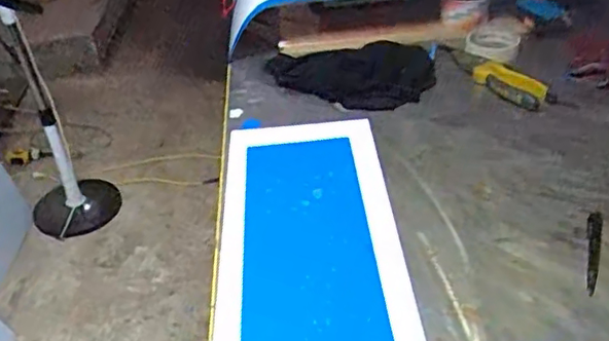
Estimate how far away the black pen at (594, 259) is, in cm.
65.8
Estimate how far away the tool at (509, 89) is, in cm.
95.0
